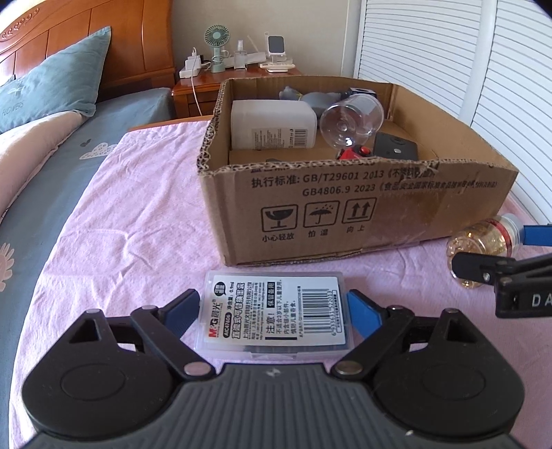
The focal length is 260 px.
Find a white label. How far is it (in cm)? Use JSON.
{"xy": [255, 311], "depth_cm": 13.8}
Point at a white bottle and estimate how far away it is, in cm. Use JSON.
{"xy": [261, 123], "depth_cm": 23.0}
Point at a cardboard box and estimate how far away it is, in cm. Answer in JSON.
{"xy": [309, 206], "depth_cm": 14.0}
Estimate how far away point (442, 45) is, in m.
0.477
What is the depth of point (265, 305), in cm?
14.0
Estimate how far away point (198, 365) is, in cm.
6.1
